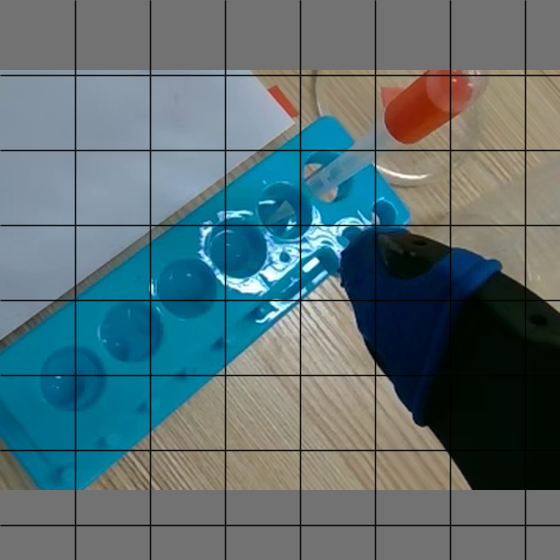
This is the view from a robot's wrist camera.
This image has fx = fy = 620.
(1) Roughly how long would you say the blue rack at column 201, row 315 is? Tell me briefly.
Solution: Around 14.3 cm, longest side.
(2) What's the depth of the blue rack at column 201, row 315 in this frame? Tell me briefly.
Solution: Somewhere near 19.7 cm.
